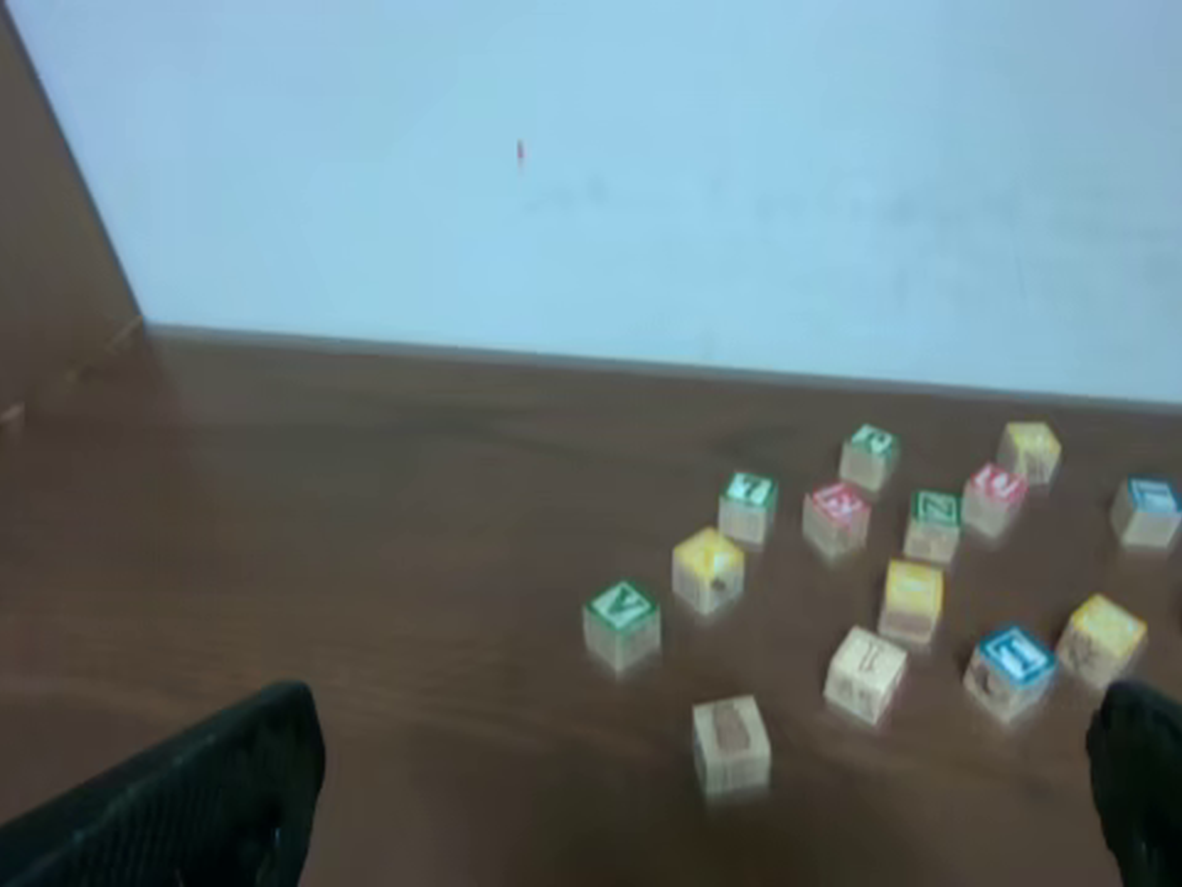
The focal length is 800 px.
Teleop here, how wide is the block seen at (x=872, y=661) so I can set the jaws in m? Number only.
0.032
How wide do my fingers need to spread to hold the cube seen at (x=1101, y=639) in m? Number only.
0.037
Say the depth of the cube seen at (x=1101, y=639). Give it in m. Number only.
0.414
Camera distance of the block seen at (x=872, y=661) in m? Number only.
0.397
